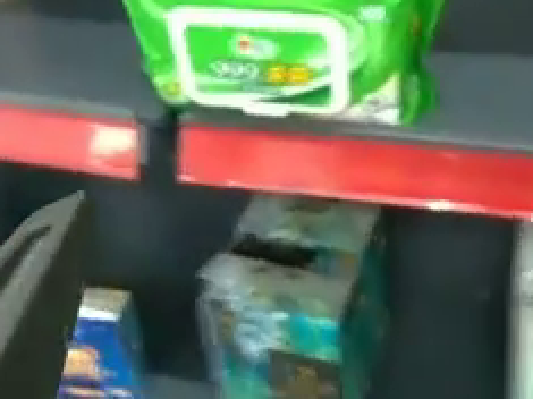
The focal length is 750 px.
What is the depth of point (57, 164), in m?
0.518
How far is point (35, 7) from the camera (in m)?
0.650
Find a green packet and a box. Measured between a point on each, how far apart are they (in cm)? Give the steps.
Green packet: pixel (282, 30), depth ≈ 44.5 cm
Box: pixel (293, 291), depth ≈ 65.4 cm
Offset in the image plane ≈ 16.6 cm
Depth offset = 65.4 - 44.5 = 20.9 cm
Straight-line distance = √(offset in the image plane² + depth offset²) = √(16.6² + 20.9²) = 26.7 cm
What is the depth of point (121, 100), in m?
0.508
